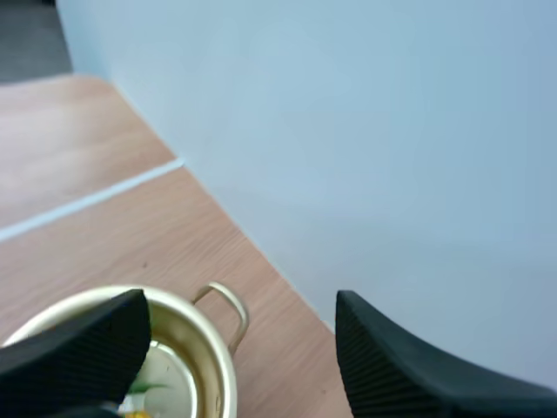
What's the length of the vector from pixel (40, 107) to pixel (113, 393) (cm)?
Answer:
Roughly 48.2 centimeters.
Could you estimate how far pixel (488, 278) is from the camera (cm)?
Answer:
Roughly 21.2 centimeters.
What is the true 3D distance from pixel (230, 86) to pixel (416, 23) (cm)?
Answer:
Roughly 18.2 centimeters.
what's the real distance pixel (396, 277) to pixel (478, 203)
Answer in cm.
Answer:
Roughly 9.6 centimeters.
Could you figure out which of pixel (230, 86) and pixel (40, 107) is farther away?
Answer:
Pixel (40, 107).
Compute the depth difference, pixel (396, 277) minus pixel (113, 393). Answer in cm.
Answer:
Roughly 17.6 centimeters.
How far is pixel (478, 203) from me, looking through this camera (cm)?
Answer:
Roughly 19.6 centimeters.
